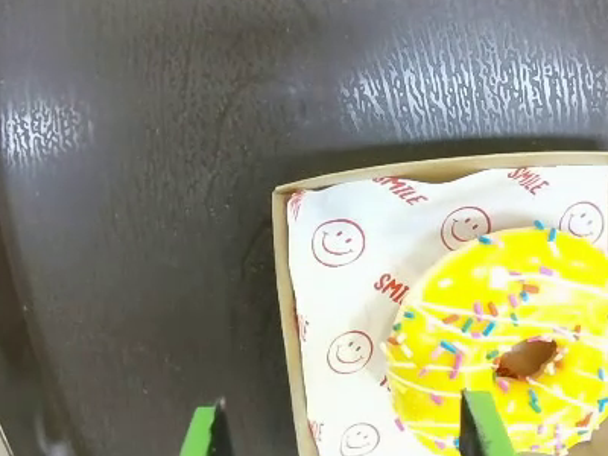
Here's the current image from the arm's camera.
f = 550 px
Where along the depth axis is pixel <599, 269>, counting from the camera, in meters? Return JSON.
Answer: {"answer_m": 0.157}
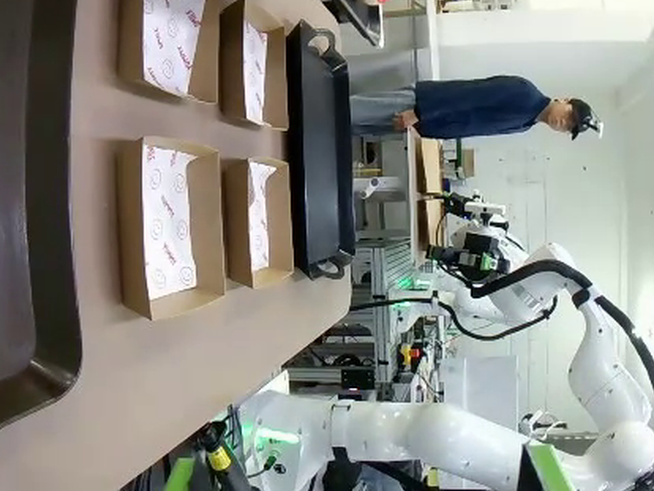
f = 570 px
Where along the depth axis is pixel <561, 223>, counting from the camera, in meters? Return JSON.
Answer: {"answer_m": 4.671}
